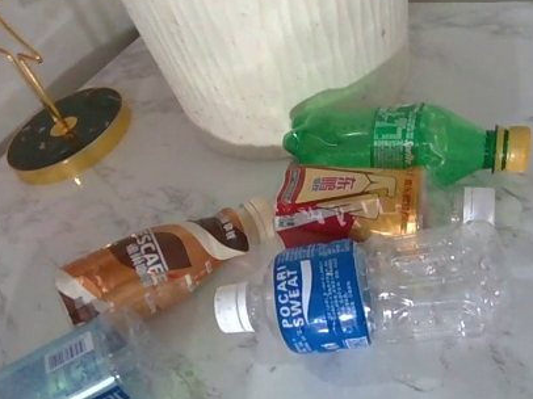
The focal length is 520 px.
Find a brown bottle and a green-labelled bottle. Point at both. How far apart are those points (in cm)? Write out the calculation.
Brown bottle: pixel (151, 269), depth ≈ 34.9 cm
Green-labelled bottle: pixel (405, 135), depth ≈ 33.9 cm
Offset in the image plane ≈ 19.0 cm
Depth offset = 34.9 − 33.9 = 1.0 cm
Distance = √(offset in the image plane² + depth offset²) = √(19.0² + 1.0²) = 19.0 cm
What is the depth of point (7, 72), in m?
0.71
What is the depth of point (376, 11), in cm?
38.1
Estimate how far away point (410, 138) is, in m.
0.34
